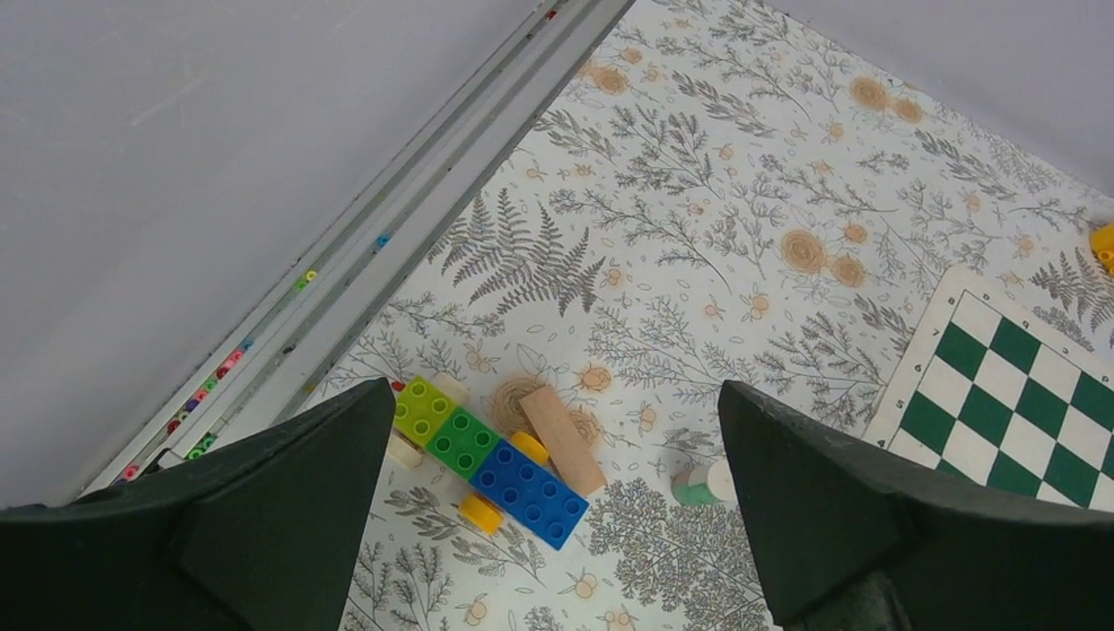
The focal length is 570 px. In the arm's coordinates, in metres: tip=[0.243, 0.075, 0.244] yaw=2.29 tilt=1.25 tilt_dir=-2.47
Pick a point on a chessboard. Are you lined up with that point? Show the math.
Chessboard: pixel (996, 408)
Going straight down, the gripper lands at: (509, 475)
Gap right in the picture: about 0.379 m
Gap up in the picture: about 0.060 m
Picture right, in the arm's axes = (cos(yaw), sin(yaw)) = (cos(2.29), sin(2.29)) = (-0.659, 0.752)
Picture up, in the arm's axes = (-sin(yaw), cos(yaw)) = (-0.752, -0.659)
Move = gap right * picture right + gap up * picture up = 0.379 * (-0.659, 0.752) + 0.060 * (-0.752, -0.659) = (-0.295, 0.245) m
Target = tip + move = (0.243, 0.075) + (-0.295, 0.245) = (-0.052, 0.320) m
Length of the move = sqrt((-0.295)^2 + 0.245^2) = 0.383 m
Lined up (within 0.02 m)? 0.383 >= 0.02, so no
